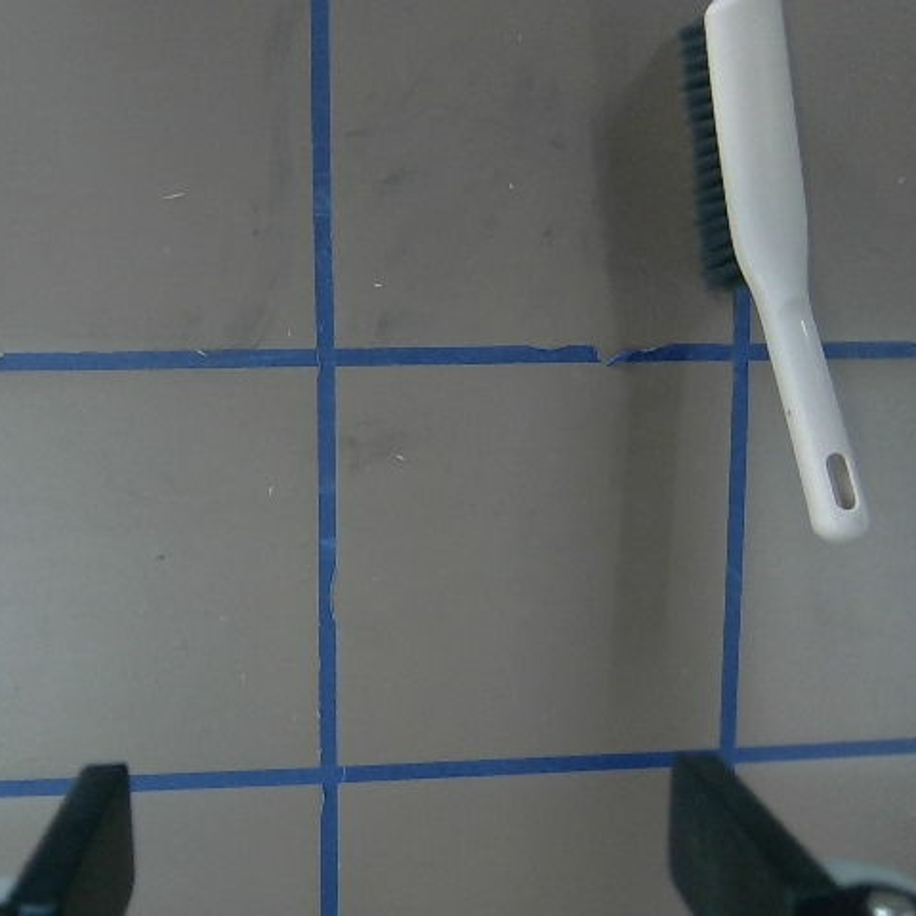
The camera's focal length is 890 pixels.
How far is the fingertip position from the handle located at (832, 491)? Answer: 0.356 m
